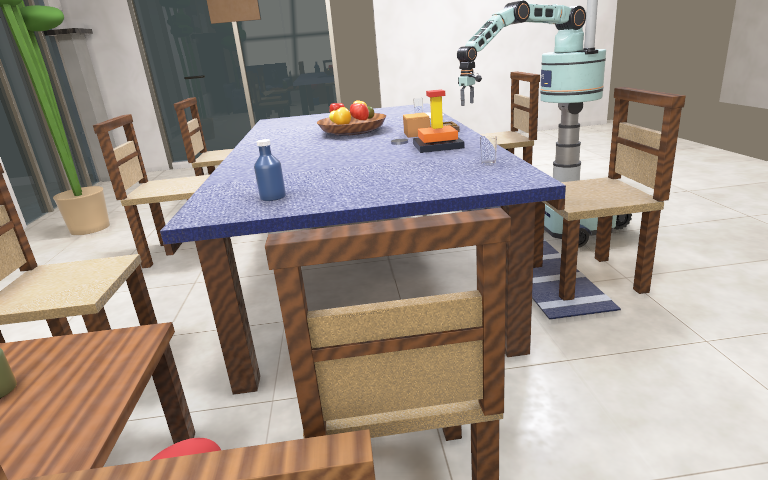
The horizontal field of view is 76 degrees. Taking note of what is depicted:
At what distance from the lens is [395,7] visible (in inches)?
224.83

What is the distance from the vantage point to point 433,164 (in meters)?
2.168

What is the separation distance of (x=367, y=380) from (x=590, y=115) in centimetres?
633.7

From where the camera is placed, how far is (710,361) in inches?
76.30

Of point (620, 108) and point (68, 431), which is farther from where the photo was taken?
point (620, 108)

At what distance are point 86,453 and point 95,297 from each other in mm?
853

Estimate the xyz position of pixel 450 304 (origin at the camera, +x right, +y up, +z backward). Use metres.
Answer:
(0.135, -0.131, -0.997)

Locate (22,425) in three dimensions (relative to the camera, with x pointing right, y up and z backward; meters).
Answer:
(-0.906, -0.465, -1.233)

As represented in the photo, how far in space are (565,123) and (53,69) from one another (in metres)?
5.081

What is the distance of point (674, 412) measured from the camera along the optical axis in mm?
1707

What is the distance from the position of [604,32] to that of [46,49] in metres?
6.261

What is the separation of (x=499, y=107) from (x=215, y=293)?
207.18 inches

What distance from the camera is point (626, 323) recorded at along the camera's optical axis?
2.226 m

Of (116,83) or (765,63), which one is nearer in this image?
(116,83)

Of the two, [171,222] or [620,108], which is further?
[620,108]

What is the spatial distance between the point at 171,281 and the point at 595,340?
7.947 ft

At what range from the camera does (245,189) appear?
6.697ft

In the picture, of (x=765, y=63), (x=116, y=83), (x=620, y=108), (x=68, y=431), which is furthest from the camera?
(x=765, y=63)

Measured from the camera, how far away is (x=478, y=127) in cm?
633.2

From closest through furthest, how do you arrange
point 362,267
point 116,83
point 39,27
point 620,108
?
point 620,108, point 362,267, point 39,27, point 116,83

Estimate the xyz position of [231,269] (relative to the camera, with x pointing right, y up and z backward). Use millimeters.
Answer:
(-560, -108, -1807)

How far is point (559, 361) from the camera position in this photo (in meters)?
2.016

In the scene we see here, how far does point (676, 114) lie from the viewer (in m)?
2.127
